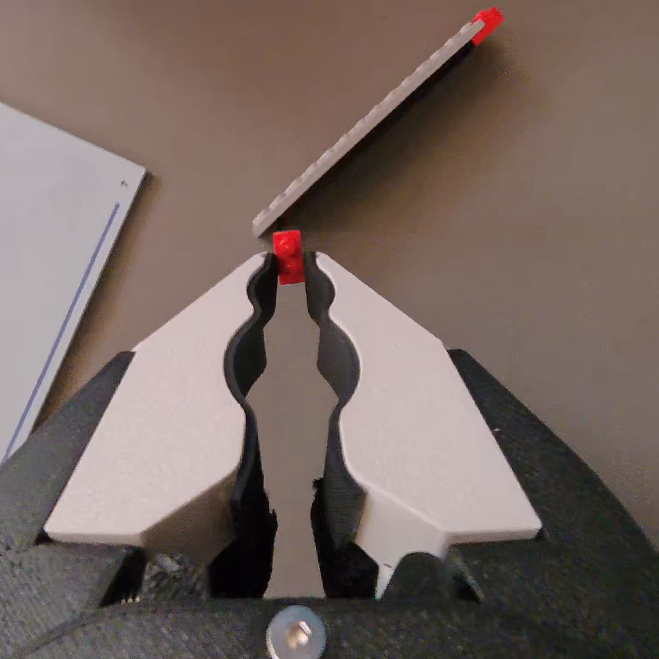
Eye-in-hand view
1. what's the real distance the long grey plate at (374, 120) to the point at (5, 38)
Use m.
0.124 metres.
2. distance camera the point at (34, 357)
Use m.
0.152 metres.
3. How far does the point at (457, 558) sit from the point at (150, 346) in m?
0.066 metres.
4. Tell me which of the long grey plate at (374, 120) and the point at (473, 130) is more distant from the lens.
The point at (473, 130).
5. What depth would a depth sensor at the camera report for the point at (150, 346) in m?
0.095 metres.
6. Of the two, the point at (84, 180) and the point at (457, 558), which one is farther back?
The point at (84, 180).
